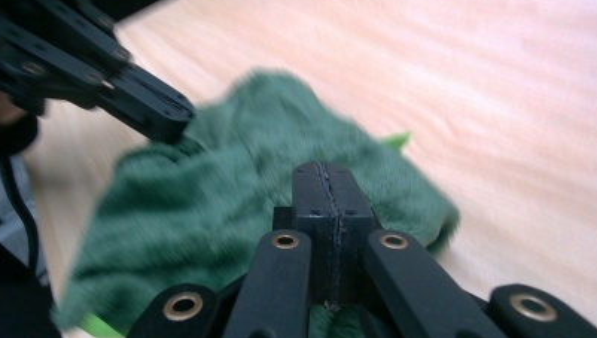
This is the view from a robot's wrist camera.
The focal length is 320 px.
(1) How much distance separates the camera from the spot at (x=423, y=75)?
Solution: approximately 25.2 centimeters
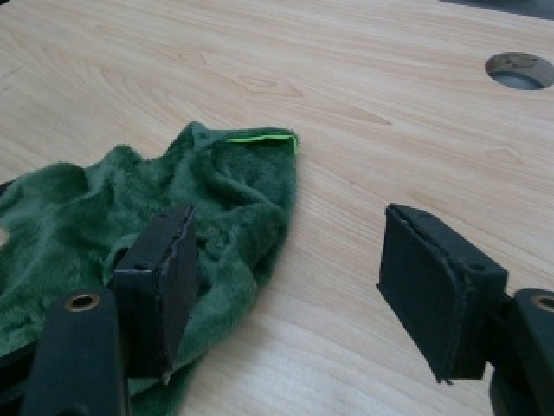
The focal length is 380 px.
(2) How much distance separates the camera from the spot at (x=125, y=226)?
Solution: approximately 21.2 centimeters
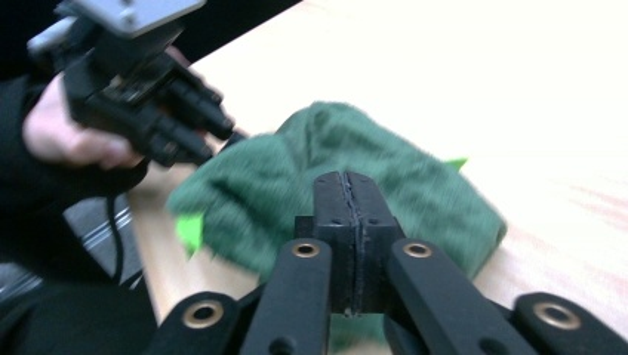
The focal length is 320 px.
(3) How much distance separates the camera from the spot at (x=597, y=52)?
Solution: approximately 26.3 centimeters
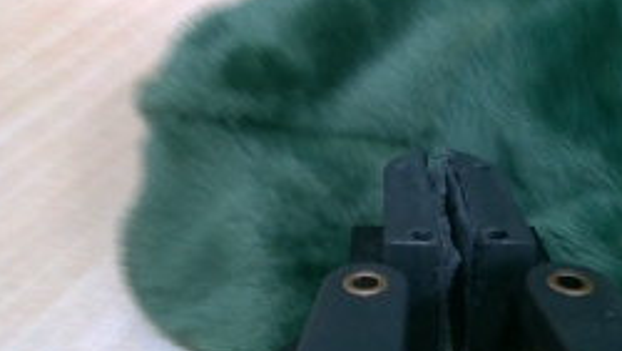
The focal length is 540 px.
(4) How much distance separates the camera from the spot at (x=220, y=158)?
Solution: approximately 11.2 centimeters
